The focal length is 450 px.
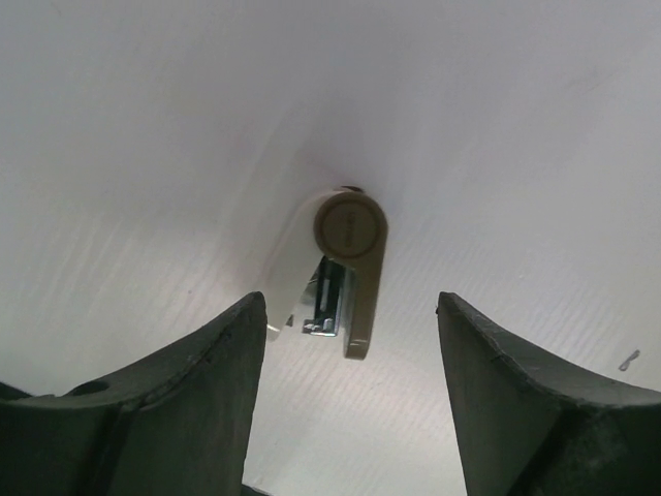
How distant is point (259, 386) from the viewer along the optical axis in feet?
0.64

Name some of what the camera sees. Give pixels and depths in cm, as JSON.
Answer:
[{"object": "staples", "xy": [349, 271], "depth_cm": 17.0}]

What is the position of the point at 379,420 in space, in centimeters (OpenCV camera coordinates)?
(2.2, 7.8, 20.0)

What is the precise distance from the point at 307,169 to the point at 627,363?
0.561ft

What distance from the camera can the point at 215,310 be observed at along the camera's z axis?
188mm

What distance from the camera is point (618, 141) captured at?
0.18m

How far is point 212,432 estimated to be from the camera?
93 mm

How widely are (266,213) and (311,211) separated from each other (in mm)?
18

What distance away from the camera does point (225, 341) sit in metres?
0.10

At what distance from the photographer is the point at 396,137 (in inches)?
6.86

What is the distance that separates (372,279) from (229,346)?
68 millimetres

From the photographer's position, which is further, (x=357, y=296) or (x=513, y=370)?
(x=357, y=296)

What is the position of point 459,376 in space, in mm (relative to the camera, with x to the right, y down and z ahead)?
(34, 34, 116)

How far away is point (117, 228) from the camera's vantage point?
179mm

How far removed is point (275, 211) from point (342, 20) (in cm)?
7.6

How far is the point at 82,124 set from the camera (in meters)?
0.17

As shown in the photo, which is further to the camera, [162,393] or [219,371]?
[219,371]

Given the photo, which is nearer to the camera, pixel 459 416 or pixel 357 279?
pixel 459 416
